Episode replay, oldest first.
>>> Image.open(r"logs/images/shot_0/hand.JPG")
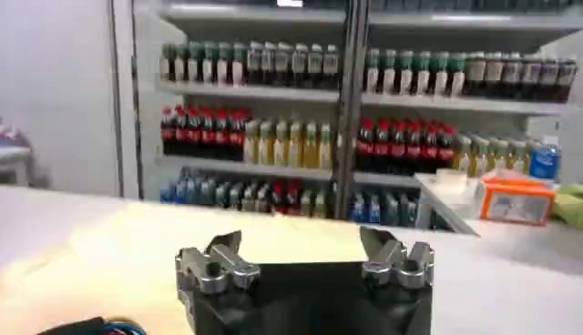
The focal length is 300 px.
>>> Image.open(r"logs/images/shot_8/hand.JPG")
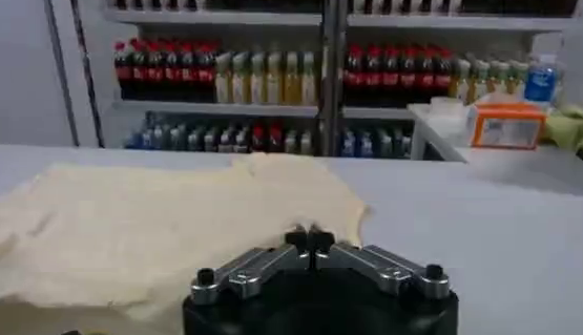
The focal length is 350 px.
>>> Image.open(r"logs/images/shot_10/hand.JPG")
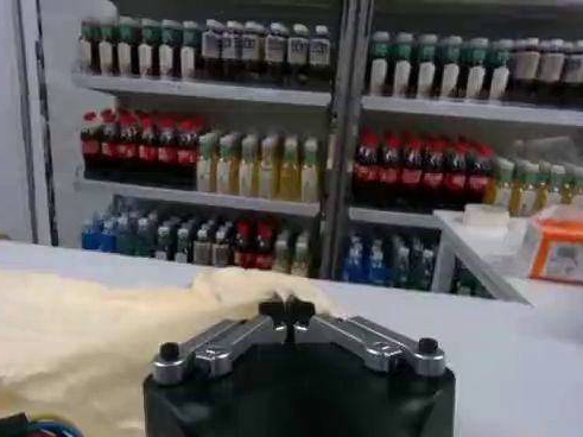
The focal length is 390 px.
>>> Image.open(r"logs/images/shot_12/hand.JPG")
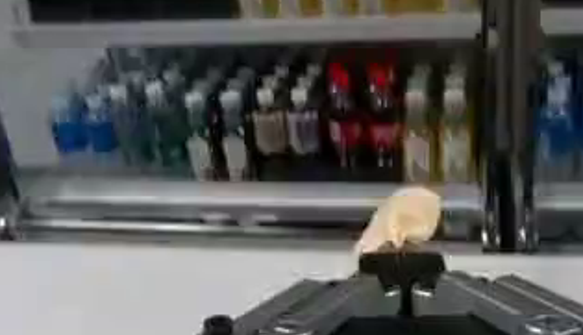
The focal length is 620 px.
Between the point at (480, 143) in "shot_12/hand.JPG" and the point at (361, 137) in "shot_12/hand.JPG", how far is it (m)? 0.22 meters
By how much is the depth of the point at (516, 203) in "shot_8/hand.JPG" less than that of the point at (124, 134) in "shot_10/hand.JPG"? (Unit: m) 0.80 meters
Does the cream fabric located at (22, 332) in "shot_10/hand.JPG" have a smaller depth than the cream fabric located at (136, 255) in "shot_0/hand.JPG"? yes
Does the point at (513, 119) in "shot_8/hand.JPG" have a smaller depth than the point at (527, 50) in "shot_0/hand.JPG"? yes
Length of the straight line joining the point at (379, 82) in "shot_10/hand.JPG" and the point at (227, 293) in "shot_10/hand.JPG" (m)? 0.98 meters
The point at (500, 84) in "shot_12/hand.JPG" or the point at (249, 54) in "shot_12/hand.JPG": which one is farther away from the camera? the point at (249, 54) in "shot_12/hand.JPG"
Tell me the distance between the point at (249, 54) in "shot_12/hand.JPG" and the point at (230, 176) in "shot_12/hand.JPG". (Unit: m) 0.28 meters
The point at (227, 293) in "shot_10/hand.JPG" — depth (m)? 0.52 meters
